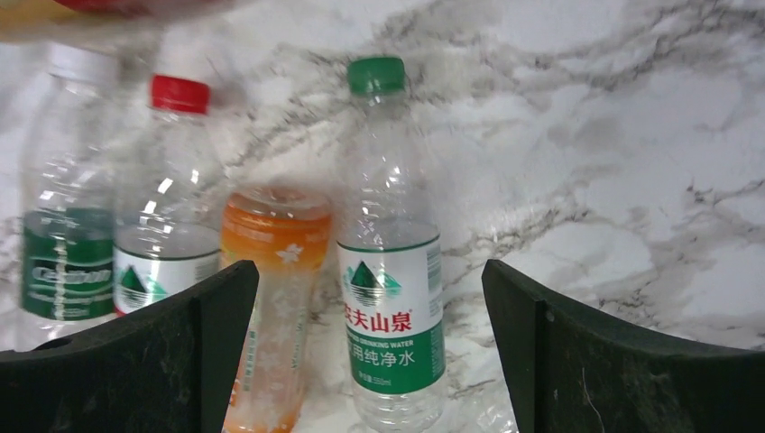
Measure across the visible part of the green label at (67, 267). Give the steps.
True size ≈ 5.3 cm
Endpoints: (66, 320), (69, 239)
Size in the image = sqrt((69 - 66)^2 + (320 - 239)^2) = 81 px
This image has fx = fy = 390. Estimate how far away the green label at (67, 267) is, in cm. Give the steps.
Distance = focal length * true size / size in the image = 390 * 5.3 / 81 = 25.5 cm
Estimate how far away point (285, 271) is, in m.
0.223
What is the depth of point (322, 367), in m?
0.304
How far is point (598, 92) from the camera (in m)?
0.240
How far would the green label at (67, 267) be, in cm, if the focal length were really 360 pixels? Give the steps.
Distance = focal length * true size / size in the image = 360 * 5.3 / 81 = 23.6 cm
